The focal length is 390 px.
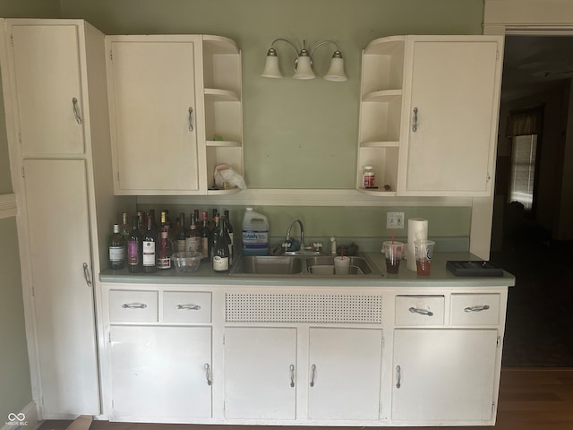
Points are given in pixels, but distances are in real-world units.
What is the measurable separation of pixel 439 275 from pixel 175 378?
149cm

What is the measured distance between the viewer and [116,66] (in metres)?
2.10

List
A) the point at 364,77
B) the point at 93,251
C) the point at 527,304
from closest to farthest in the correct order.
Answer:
the point at 93,251 → the point at 364,77 → the point at 527,304

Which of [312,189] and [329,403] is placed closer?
[329,403]

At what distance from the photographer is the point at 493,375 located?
6.63 ft

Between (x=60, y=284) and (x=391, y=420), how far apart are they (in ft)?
6.19

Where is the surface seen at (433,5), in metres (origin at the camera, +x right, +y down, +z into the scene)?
(0.89, -1.26, 2.34)

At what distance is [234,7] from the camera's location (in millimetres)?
2346

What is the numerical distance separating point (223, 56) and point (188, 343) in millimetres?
1681

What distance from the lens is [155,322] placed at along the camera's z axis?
6.63 feet

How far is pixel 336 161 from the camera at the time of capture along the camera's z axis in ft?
8.14

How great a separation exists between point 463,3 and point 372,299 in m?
1.85

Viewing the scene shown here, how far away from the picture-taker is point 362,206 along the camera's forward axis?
2.52 m

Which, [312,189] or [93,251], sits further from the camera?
[312,189]

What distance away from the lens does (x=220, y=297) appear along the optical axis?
200cm

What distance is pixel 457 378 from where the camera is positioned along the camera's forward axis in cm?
202

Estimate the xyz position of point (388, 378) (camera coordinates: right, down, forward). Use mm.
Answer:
(530, 853, 2025)

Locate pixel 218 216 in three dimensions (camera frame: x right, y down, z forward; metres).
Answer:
(-0.41, 0.01, 2.30)

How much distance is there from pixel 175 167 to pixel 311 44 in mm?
1115

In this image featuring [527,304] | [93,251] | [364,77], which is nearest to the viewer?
[93,251]

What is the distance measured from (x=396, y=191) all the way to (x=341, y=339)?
2.84 feet

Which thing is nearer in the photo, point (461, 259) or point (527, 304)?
point (461, 259)

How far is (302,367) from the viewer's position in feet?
6.64
